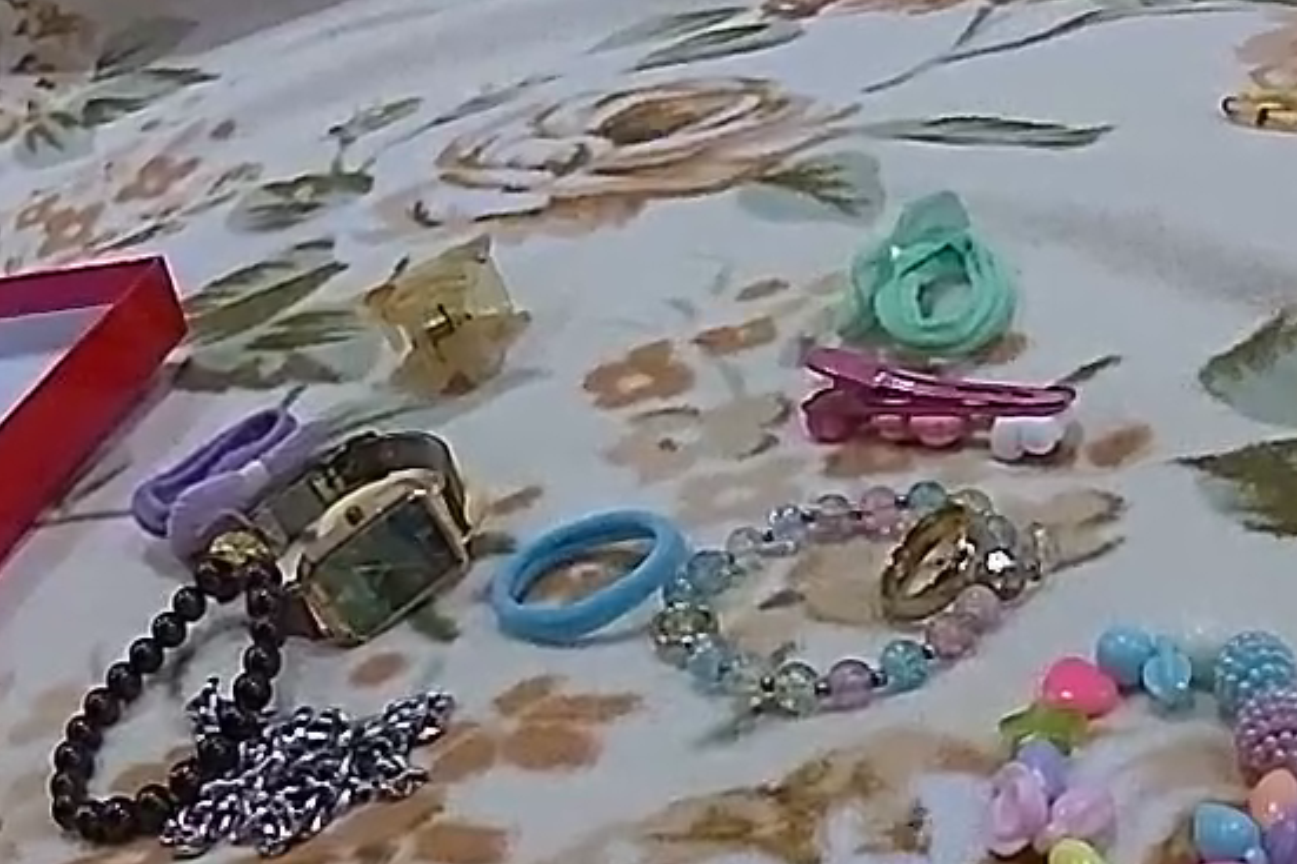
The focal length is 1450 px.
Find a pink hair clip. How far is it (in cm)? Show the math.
Location: (867, 403)
Edge pixels: (810, 393), (1063, 413)
Apparent size = √((1063 - 810)² + (413 - 393)²) = 254 px
Actual size ≈ 5.3 cm
Distance from the camera = focal length × actual size / apparent size = 1450 × 5.3 / 254 = 30.3 cm
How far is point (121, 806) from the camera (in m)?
0.243
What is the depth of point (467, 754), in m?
0.237
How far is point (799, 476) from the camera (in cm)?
28.9
